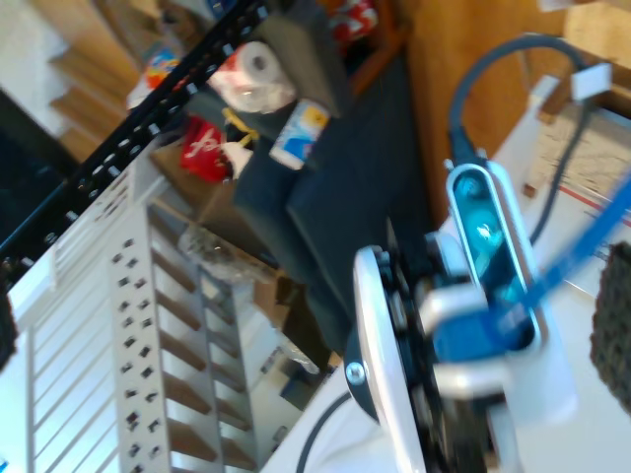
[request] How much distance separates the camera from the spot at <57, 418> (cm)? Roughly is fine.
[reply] Approx. 330 cm
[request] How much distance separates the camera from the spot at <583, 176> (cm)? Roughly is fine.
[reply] Approx. 148 cm
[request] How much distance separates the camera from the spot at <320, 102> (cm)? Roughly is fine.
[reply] Approx. 197 cm
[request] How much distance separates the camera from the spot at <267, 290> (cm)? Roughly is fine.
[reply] Approx. 352 cm
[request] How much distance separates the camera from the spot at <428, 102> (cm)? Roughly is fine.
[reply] Approx. 252 cm
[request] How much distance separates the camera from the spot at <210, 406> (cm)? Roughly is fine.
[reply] Approx. 380 cm
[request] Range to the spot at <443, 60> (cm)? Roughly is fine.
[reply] Approx. 221 cm
